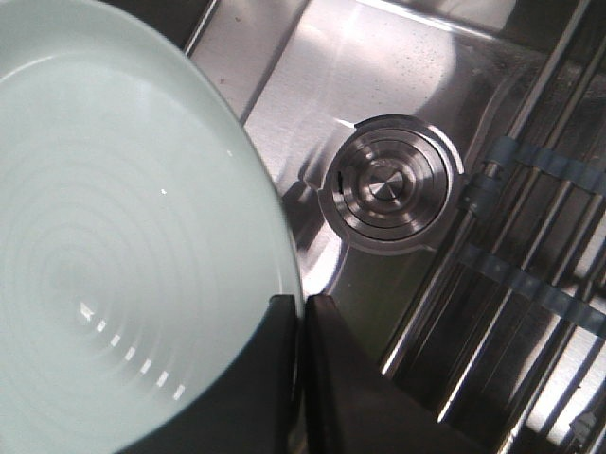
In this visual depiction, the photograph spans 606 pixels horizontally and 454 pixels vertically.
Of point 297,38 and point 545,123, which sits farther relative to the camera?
point 297,38

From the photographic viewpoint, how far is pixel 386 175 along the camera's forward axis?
0.444 m

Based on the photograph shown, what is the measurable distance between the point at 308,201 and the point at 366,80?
13.4cm

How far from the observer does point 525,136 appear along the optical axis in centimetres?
28.2

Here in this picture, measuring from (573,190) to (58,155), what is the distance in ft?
0.865

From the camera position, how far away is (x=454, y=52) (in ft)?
1.441

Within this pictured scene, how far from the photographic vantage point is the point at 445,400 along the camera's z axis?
29.1cm

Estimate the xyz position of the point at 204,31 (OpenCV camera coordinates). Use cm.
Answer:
(-10.8, -20.5, 53.0)

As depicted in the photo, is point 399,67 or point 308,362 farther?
point 399,67

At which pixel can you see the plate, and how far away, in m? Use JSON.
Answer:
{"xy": [123, 236], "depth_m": 0.155}

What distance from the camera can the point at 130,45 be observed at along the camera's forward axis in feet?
0.460

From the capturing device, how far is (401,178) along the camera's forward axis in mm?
439

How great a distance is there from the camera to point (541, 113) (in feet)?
0.878

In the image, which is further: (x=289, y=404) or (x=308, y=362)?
(x=308, y=362)

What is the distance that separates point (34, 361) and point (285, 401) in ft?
0.433

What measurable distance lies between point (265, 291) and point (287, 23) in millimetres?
431

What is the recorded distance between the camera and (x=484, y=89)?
424 millimetres

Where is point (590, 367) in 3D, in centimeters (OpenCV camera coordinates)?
(16.8, 9.0, 27.2)
